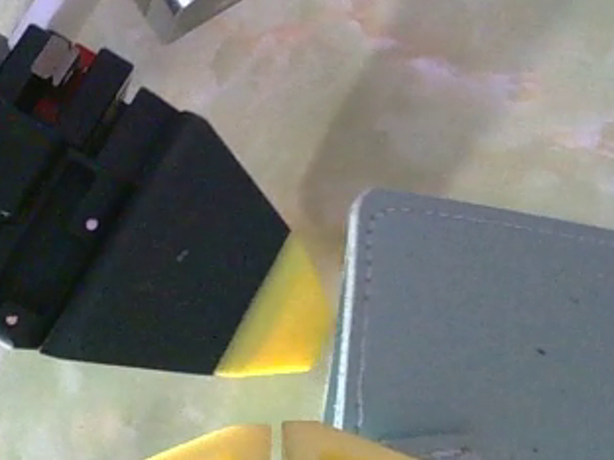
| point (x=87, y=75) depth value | 16.5 cm. |
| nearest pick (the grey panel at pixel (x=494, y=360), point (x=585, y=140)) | The grey panel at pixel (x=494, y=360). |
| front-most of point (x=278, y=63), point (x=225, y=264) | Point (x=225, y=264). |
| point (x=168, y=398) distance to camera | 25.9 cm. |
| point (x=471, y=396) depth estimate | 16.1 cm. |
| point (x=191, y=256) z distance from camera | 16.3 cm. |
